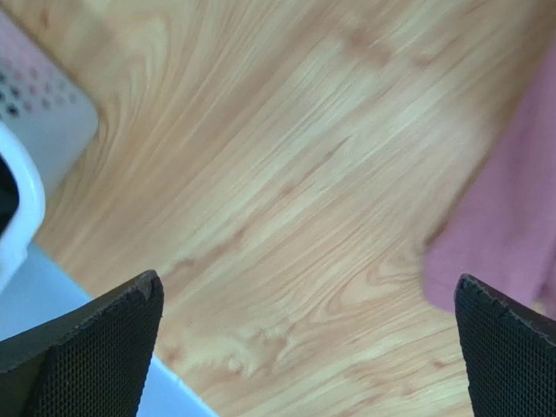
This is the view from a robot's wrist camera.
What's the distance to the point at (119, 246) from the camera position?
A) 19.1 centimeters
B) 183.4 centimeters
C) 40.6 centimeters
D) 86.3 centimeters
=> C)
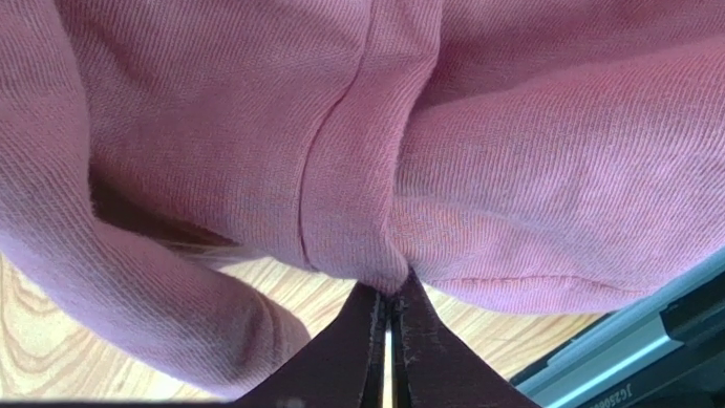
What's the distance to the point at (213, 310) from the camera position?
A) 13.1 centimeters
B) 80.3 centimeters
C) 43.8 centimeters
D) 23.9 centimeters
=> A)
